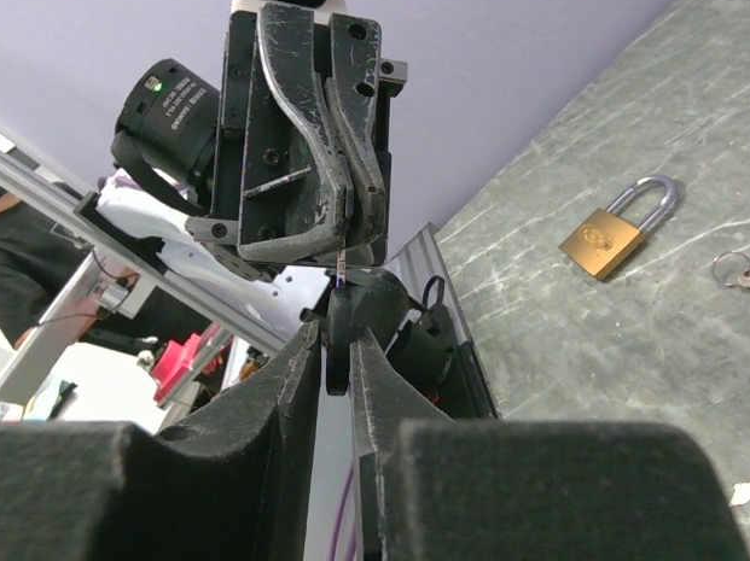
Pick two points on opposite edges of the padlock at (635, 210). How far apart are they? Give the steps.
Real span ≈ 10.2 cm
Edge pixels: (579, 264), (670, 178)
Span in pixels = √((670 - 579)² + (264 - 178)²) = 125 px
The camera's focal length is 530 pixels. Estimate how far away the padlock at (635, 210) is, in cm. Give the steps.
Distance = focal length · real span / span in pixels = 530 · 10.2 / 125 = 43.2 cm
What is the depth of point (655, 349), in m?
0.356
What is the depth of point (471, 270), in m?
0.608
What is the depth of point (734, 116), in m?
0.426
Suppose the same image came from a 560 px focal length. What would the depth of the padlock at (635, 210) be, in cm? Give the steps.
Distance = focal length · real span / span in pixels = 560 · 10.2 / 125 = 45.7 cm
